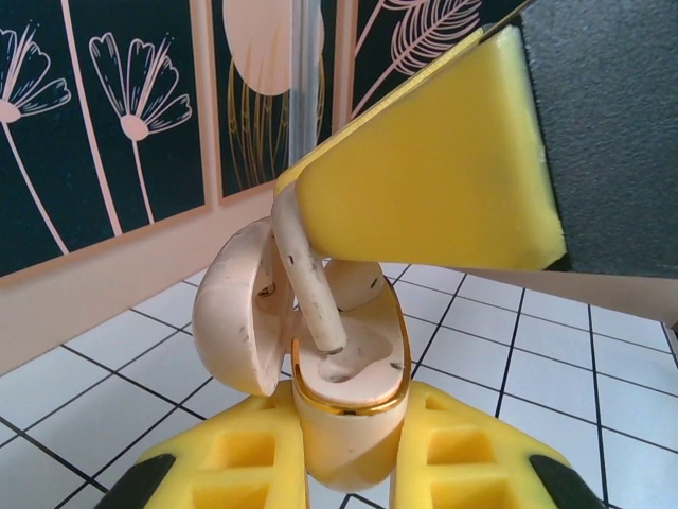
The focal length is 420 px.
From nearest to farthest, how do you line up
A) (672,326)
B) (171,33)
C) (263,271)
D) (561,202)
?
(561,202) < (263,271) < (171,33) < (672,326)

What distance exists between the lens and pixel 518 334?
59.2cm

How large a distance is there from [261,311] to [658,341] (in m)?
0.71

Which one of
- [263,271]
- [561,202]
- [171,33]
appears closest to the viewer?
[561,202]

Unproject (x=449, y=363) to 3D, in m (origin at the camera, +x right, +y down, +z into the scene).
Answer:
(0.142, 0.134, 0.527)

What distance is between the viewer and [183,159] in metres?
0.63

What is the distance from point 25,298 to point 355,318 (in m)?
0.52

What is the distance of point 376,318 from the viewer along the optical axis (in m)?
0.09

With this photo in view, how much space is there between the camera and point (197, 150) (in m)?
0.65

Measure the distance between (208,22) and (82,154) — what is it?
0.904 ft

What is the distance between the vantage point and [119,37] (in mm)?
494

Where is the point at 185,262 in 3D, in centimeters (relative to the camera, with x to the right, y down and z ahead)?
(-24.5, 0.9, 67.9)

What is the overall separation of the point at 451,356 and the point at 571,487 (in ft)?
1.65

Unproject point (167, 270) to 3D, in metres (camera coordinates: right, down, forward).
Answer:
(-0.263, 0.022, 0.650)

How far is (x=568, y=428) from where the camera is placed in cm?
43.7

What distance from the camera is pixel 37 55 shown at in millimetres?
423

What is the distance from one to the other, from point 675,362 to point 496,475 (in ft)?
2.17

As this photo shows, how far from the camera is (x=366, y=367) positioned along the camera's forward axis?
0.253 feet

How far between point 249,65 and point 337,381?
0.74 metres

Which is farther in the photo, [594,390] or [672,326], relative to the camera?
[672,326]

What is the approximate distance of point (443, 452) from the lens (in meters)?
0.07

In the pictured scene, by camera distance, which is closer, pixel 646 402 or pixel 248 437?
pixel 248 437

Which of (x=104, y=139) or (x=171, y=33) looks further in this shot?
(x=171, y=33)
